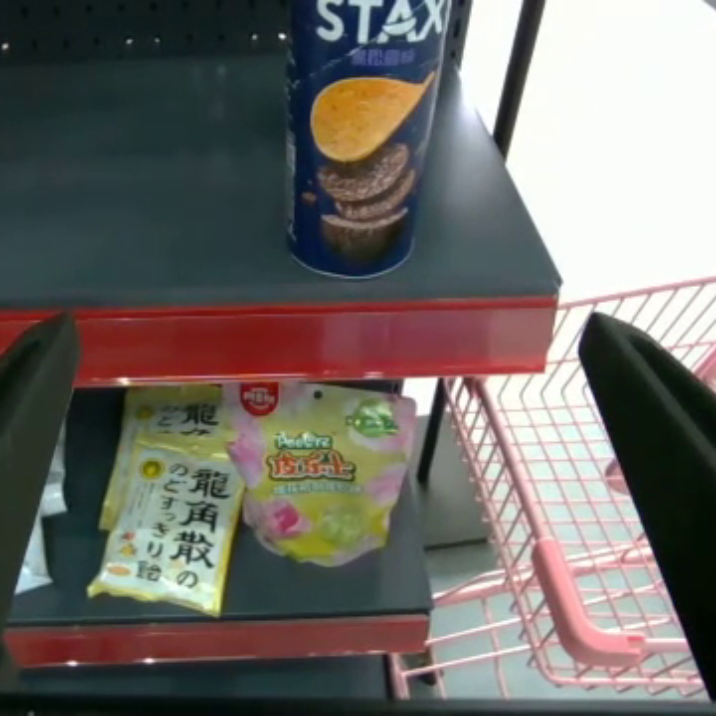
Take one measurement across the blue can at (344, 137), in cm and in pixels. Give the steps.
Actual span ≈ 5.7 cm
Edges: (289, 136), (426, 139)
Span in the image = √((426 - 289)² + (139 - 136)²) = 137 px
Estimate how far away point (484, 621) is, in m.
1.111
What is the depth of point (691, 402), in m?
0.105
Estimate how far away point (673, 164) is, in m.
2.180
